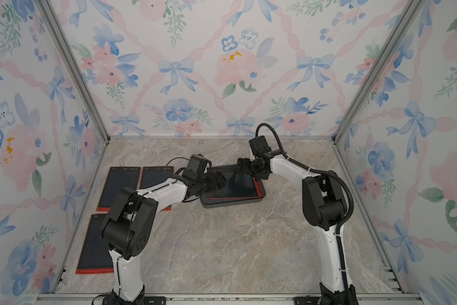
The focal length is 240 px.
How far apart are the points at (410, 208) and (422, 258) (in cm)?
15.8
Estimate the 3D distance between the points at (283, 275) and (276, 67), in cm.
78.7
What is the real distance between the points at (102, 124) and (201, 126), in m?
0.49
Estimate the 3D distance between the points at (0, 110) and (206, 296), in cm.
78.9
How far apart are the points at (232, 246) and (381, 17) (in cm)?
95.4
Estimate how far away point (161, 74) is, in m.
1.01
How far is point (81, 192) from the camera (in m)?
1.05
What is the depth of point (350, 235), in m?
0.91
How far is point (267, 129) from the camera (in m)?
1.23
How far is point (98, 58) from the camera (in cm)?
94.4
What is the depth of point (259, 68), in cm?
99.0
